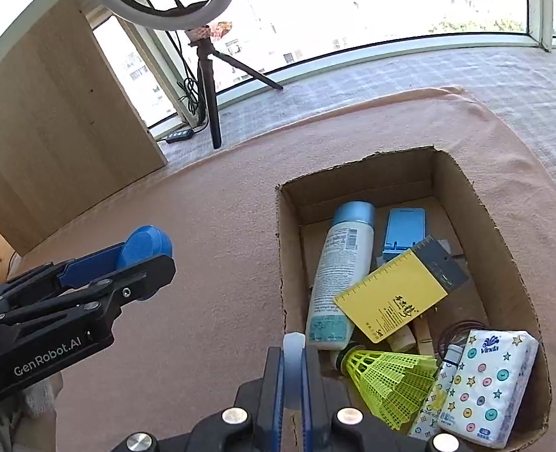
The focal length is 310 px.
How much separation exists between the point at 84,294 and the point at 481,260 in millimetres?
268

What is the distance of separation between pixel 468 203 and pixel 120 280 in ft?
0.838

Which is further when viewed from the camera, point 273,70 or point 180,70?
point 273,70

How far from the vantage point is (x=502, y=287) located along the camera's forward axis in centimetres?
18.4

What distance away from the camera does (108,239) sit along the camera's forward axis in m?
0.476

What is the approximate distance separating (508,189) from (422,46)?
0.433 m

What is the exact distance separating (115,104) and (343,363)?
1.734 feet

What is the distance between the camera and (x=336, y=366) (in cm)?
20.9

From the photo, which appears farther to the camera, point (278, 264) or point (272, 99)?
point (272, 99)

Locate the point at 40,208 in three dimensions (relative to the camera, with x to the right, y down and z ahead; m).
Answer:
(-0.546, -0.067, 0.562)

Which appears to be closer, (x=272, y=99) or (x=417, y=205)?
(x=417, y=205)

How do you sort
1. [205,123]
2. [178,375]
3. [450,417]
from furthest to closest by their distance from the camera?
[205,123] → [178,375] → [450,417]

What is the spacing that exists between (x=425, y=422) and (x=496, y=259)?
0.133 m

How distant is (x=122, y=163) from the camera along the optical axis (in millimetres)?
533

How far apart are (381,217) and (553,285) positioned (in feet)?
0.620

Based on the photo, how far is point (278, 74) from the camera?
59.3cm

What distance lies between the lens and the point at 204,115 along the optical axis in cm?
59.0

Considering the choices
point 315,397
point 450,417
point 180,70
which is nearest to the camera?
point 315,397

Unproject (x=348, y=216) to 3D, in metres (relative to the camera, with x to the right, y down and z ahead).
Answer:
(0.063, -0.009, 0.273)

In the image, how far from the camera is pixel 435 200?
291mm

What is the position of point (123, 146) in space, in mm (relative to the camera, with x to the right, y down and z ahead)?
(-283, -156, 513)

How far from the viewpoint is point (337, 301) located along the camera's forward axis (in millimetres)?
220

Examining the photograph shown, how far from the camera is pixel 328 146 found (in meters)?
0.408
